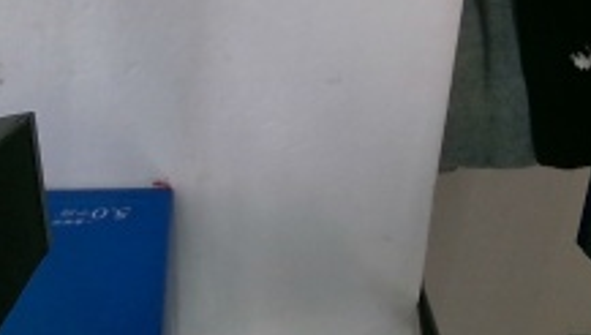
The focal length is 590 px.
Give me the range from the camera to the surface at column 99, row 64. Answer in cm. 27.8 cm
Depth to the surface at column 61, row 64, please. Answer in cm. 27.5 cm
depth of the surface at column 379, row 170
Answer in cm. 32.5 cm
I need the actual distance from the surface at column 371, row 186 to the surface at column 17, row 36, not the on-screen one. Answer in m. 0.196 m
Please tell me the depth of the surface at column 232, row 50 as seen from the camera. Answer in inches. 11.3 in
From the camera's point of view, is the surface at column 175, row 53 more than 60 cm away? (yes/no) no
